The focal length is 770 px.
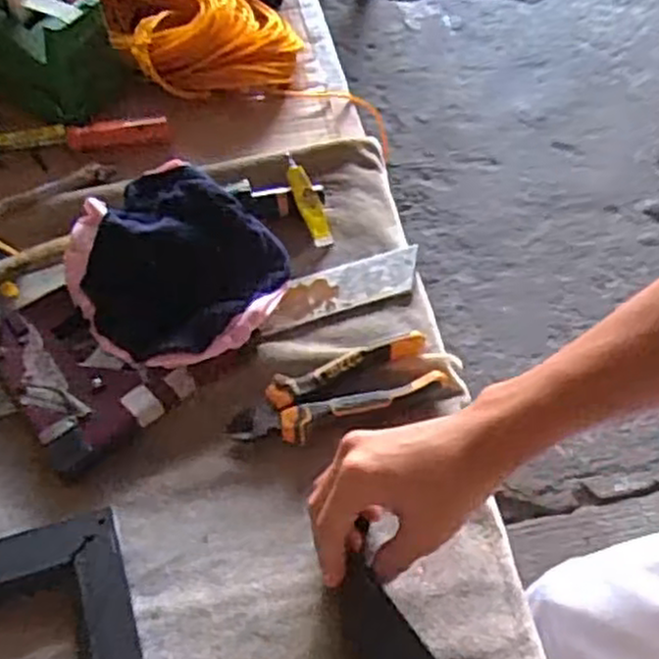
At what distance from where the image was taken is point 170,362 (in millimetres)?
523

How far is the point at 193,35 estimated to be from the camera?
67.7 centimetres

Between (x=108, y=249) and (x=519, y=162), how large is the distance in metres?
1.492

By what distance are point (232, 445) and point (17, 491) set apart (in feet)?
0.460

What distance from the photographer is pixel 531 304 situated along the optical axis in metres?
1.650

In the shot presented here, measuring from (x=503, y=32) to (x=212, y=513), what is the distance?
1.969 m

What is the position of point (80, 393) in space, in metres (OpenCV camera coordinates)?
(-0.165, 0.043, 0.505)

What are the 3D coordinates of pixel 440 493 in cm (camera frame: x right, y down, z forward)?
(6.1, 9.1, 42.8)

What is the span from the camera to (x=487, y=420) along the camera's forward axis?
0.422 metres

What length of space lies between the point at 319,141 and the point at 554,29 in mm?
1764

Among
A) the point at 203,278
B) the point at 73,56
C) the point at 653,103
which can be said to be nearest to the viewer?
the point at 203,278

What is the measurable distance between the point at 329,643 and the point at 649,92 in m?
2.000

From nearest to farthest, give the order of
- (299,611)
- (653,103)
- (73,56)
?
(299,611)
(73,56)
(653,103)

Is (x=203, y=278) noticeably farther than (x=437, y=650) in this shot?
Yes

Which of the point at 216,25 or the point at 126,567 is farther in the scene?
the point at 216,25

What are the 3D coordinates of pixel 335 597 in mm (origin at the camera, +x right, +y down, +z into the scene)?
(4, 162, 463)

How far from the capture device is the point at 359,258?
0.615 meters

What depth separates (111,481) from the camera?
0.489 meters

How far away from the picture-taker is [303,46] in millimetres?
756

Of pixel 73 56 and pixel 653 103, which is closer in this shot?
pixel 73 56

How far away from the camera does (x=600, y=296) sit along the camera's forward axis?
1676 mm

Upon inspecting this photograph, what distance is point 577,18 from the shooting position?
87.49 inches

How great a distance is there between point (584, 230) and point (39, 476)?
1530mm
